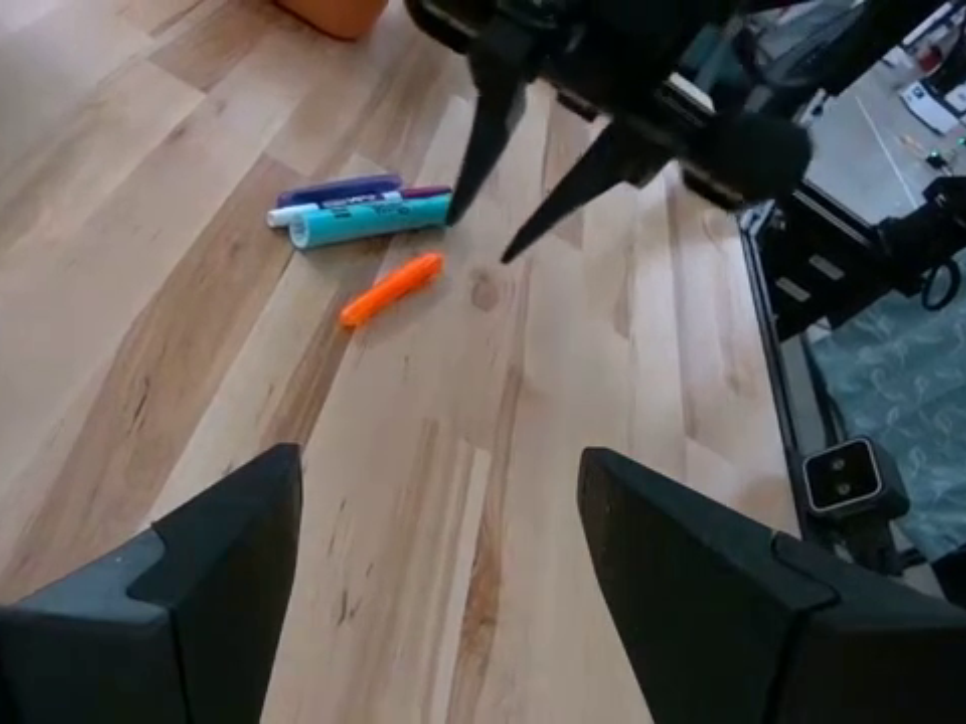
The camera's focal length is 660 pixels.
[request] With the gripper held fixed, is a leftward move what the teal marker @ (329,228) needs to line up with it? Write 1 for yes and 0 for no.
[reply] 0
[request] Judging by the camera view, is the purple marker @ (373,184) within 130 millimetres of the gripper's fingertips, straight-line? Write 1 for yes and 0 for no.
[reply] 0
[request] Would moving the gripper ahead by 500 millimetres carry its fingertips past the teal marker @ (329,228)? Write 1 for yes and 0 for no.
[reply] 1
